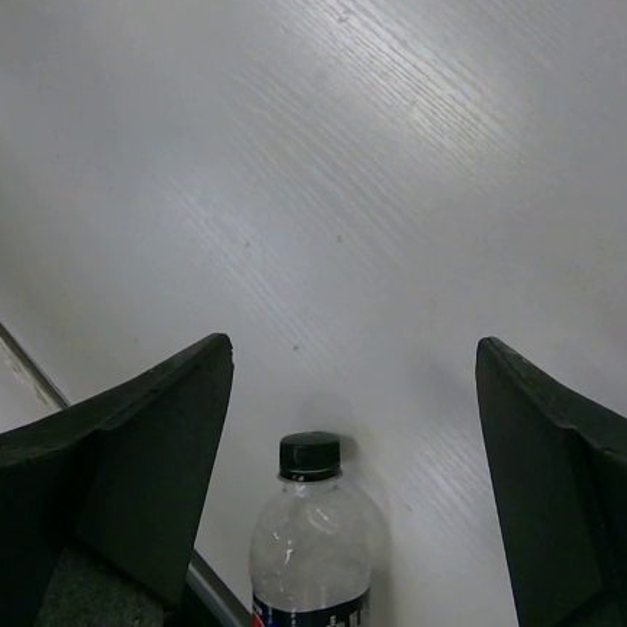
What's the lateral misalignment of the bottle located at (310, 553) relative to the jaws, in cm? left by 2.3
